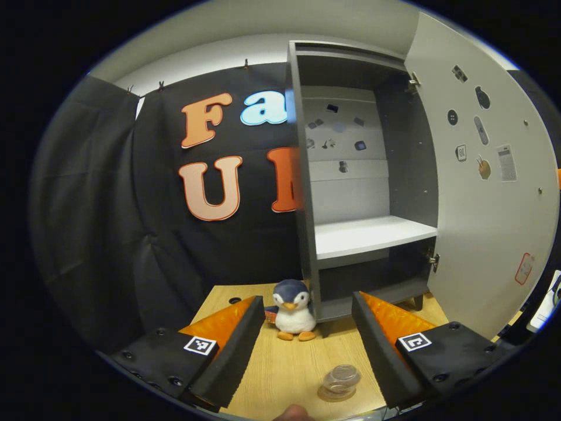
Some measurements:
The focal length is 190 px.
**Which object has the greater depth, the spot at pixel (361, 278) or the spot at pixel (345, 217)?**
The spot at pixel (345, 217)

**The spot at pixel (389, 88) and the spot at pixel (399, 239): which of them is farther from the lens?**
The spot at pixel (389, 88)

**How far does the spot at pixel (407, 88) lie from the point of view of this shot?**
Approximately 36.4 centimeters

